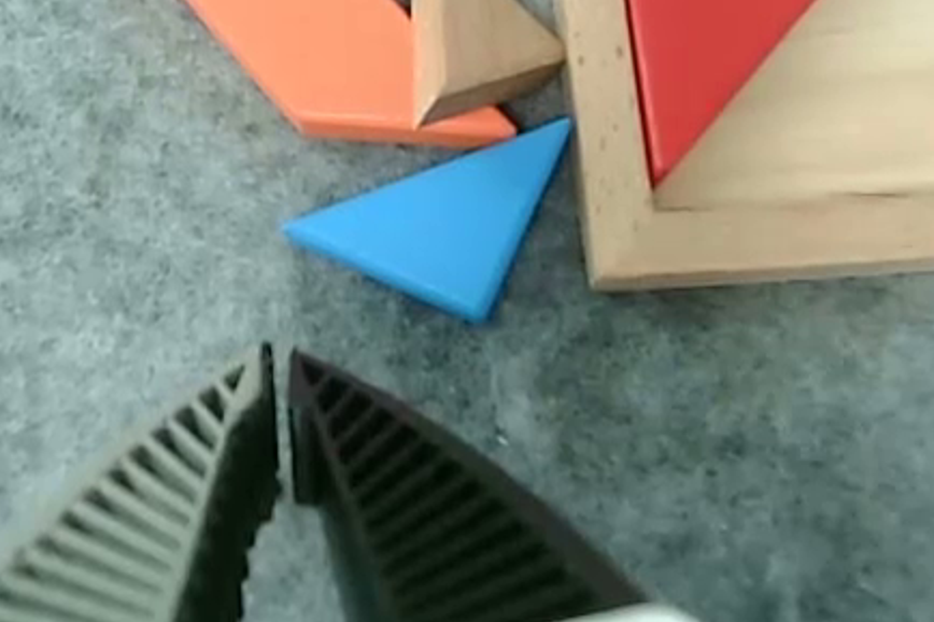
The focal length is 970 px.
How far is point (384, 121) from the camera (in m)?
0.153
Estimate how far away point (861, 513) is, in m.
0.141
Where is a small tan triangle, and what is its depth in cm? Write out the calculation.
Position in the image: (468, 35)
Endpoints: (412, 24), (541, 22)
Span in pixels = √((541 − 412)² + (24 − 22)²) = 129 px
Actual span ≈ 2.1 cm
Depth = focal length × actual span / span in pixels = 970 × 2.1 / 129 = 15.8 cm
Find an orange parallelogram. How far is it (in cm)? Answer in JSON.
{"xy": [298, 26], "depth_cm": 15.9}
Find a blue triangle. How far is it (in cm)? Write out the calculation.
Position in the image: (440, 220)
Endpoints: (424, 170), (480, 322)
Span in pixels = √((480 − 424)² + (322 − 170)²) = 162 px
Actual span ≈ 2.5 cm
Depth = focal length × actual span / span in pixels = 970 × 2.5 / 162 = 15.0 cm
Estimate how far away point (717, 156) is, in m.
0.154
